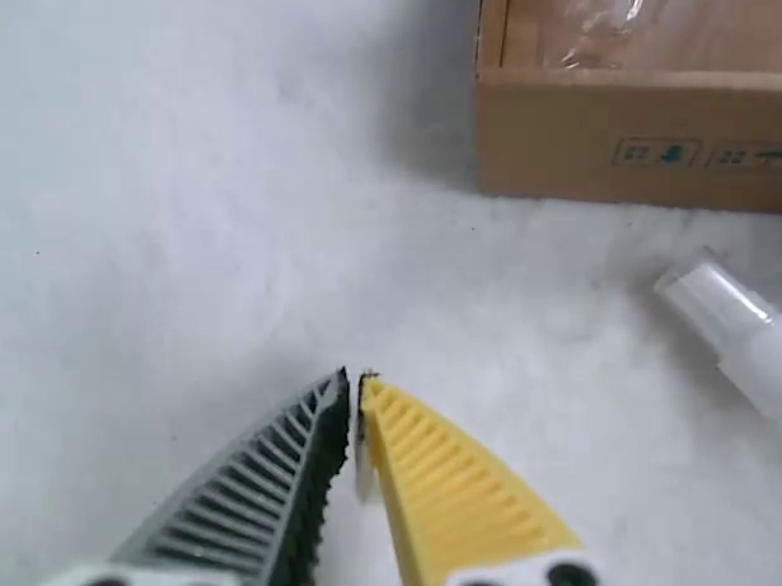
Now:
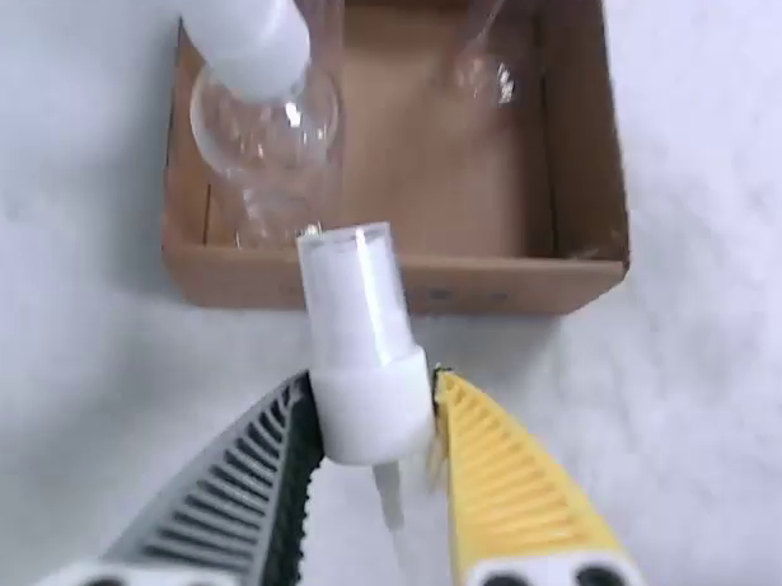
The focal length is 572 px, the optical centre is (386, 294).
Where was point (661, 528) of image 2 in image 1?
out of view
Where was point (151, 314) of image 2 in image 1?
[429, 207]
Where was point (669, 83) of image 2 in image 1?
out of view
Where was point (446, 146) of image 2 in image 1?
out of view
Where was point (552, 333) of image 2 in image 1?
out of view
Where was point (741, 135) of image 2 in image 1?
out of view
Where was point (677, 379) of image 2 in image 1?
out of view
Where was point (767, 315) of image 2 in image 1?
out of view
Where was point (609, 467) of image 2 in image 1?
out of view
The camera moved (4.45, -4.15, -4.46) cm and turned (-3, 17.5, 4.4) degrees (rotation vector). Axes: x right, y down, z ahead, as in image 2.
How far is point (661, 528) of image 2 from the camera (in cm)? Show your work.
Same point in image 1: out of view, so can't triangulate
Estimated depth ~ 20.4 cm
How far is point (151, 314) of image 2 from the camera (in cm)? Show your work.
Same point in image 1: (429, 207)
Lens distortion: small
With the camera's turn undone = (429, 207) rotated by (3, -17.5, -4.4) degrees = (243, 177)
Disparity in y = 177 - 314 = -137 px
Pixels from centre = 177 - 294 = -117 px
Depth = (focal length * move down - pixels from centre * move ahead) / disparity = (572 * (-4.15) - (-117) * (-4.46)) / (-137) = (-2373.8 - 521.82) / (-137) = -2895.62 / (-137) = 21.1 cm
